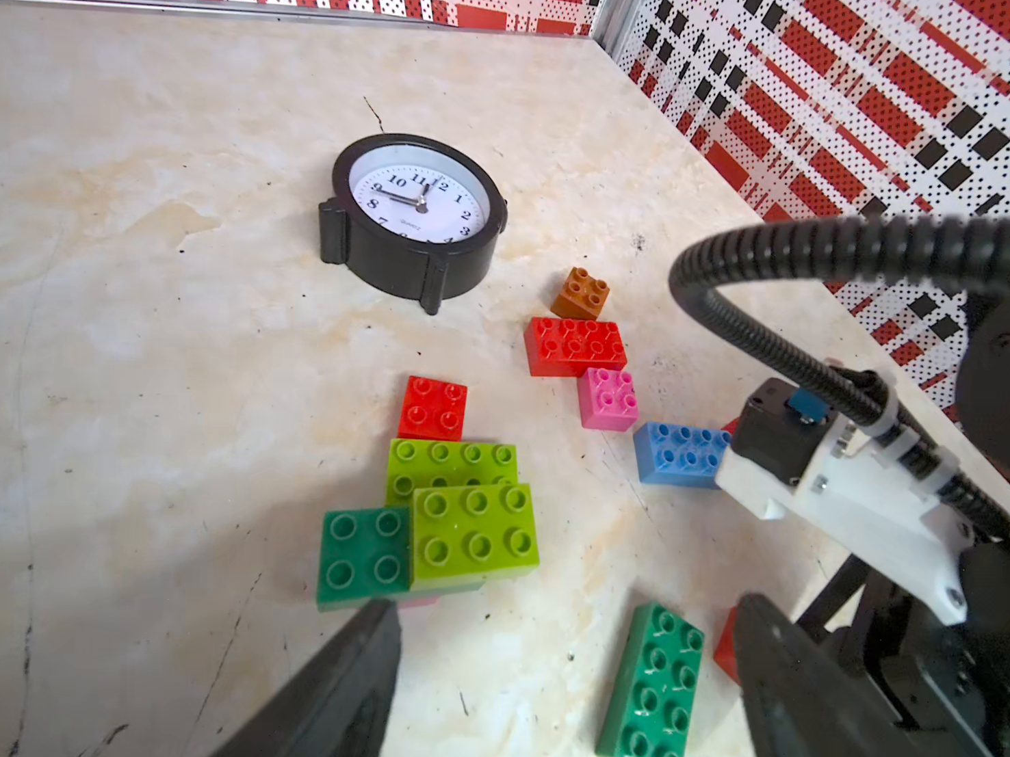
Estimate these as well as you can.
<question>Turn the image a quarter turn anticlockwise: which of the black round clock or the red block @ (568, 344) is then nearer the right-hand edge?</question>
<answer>the red block</answer>
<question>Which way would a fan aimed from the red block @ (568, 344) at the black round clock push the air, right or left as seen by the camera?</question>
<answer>left</answer>
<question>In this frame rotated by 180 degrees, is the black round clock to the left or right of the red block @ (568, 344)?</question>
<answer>right</answer>
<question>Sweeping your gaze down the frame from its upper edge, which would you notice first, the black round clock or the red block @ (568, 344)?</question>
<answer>the black round clock</answer>
